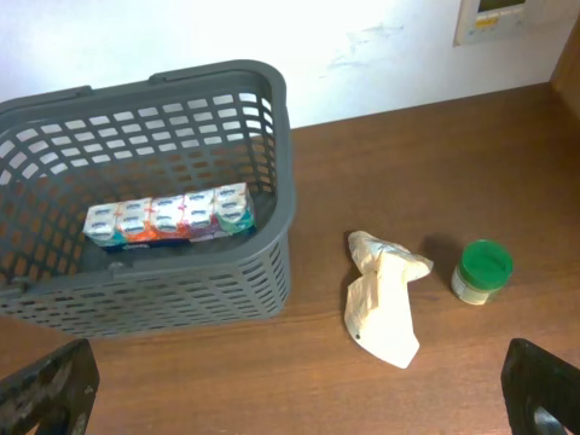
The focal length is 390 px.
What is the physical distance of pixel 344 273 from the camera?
632mm

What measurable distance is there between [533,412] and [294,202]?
1.018 ft

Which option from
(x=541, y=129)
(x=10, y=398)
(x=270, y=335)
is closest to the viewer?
(x=10, y=398)

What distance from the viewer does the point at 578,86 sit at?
2.374 ft

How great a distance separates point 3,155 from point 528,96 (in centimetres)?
94.4

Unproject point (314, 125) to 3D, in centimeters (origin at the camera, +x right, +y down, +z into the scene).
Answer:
(5.3, -19.6, 83.0)

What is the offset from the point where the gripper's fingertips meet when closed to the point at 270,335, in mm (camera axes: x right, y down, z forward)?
(-33, 144, 501)

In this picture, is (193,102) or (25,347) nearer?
(193,102)

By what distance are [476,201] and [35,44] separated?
77.2cm

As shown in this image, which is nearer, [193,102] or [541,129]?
[193,102]

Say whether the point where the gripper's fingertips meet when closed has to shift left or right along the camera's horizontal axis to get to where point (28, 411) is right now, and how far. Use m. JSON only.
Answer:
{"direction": "left", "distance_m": 0.051}

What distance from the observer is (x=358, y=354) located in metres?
0.559

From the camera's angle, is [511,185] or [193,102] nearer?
[193,102]

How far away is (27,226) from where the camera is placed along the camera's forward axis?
1.901ft

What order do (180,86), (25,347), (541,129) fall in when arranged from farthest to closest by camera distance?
(541,129), (25,347), (180,86)

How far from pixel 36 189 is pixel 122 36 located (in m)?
0.276

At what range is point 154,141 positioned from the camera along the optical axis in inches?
23.78

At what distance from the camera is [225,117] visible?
0.574 metres

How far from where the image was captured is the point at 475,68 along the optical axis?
0.750 m

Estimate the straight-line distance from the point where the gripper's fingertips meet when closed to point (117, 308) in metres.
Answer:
0.423

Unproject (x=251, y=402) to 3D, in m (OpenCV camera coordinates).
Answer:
(-0.052, 0.258, 0.547)

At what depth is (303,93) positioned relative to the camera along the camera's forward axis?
766 mm

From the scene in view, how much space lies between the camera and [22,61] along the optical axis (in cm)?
65.6

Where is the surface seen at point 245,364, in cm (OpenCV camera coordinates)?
(-6.4, 21.5, 57.7)

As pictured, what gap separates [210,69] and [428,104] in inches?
19.45

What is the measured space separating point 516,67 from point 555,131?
0.148 metres

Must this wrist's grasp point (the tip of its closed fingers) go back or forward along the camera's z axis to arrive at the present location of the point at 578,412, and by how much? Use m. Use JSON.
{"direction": "back", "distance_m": 0.027}
